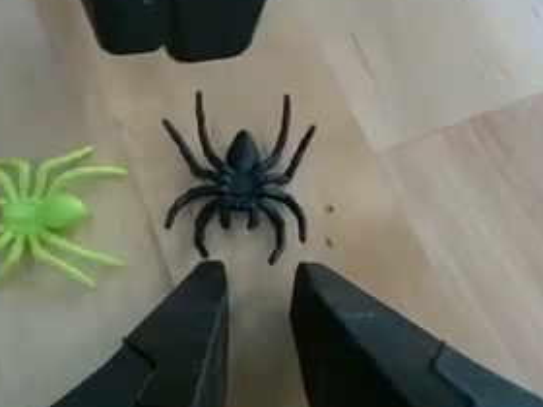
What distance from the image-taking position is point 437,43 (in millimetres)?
130

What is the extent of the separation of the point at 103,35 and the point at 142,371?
0.064m

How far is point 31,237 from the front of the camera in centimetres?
11.0

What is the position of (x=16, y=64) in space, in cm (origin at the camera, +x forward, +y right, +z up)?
(12.6, -5.2, 2.9)

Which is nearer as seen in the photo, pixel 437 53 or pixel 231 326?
pixel 231 326

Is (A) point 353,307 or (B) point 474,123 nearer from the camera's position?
(A) point 353,307

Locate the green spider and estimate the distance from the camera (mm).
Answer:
[43,218], 112 mm

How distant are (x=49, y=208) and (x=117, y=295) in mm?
20

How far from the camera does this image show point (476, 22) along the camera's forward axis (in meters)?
0.132

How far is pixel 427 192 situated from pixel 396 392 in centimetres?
5.7

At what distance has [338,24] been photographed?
0.430 ft

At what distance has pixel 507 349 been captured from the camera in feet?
0.358

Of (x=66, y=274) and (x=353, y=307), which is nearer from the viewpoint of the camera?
(x=353, y=307)

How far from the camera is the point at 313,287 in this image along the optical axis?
0.319 feet

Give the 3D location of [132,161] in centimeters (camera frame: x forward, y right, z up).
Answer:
(11.9, -2.7, 0.8)

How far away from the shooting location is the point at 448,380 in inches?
2.73

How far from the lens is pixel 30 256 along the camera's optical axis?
11.2 centimetres

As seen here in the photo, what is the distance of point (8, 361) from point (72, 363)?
1.1cm
